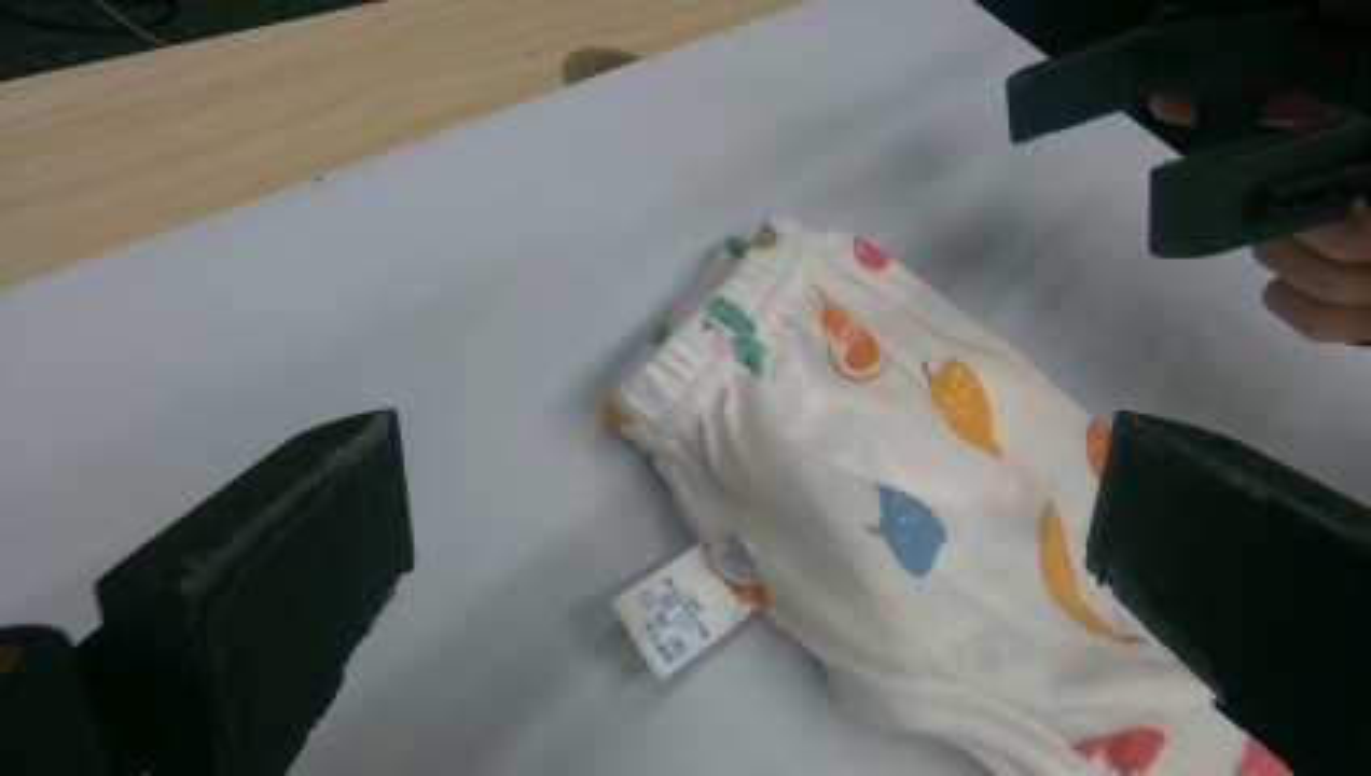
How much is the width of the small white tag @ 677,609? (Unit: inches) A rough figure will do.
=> I'd put it at 1 inch.
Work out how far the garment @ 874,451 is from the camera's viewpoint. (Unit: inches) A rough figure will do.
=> 7 inches from the camera.
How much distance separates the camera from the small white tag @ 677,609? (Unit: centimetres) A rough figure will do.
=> 16 centimetres from the camera.
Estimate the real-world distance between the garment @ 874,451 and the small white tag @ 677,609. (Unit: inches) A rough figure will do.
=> That's roughly 3 inches.
